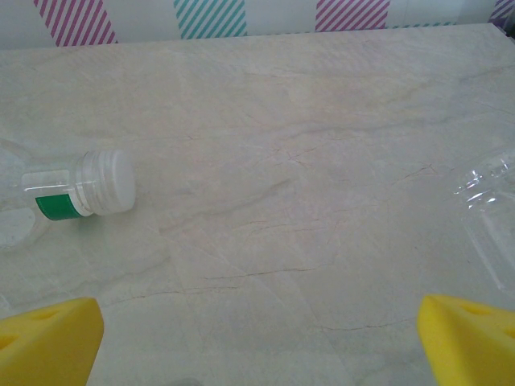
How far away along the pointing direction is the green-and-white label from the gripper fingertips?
Roughly 9.1 cm.
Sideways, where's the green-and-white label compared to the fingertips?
11.6 cm to the left.
